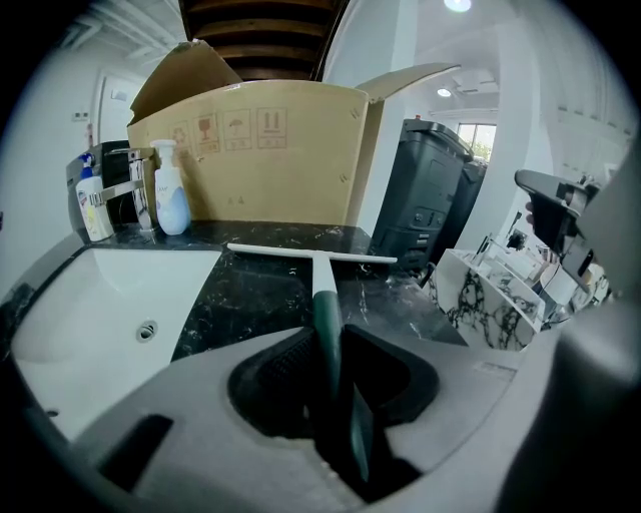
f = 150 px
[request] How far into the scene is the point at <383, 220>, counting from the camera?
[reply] 81 centimetres
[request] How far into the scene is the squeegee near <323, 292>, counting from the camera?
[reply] 12 centimetres
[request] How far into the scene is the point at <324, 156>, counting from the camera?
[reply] 25 centimetres
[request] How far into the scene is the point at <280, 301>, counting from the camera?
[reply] 15 centimetres
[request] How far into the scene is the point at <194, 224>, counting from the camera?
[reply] 26 centimetres
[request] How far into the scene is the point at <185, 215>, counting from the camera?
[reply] 22 centimetres
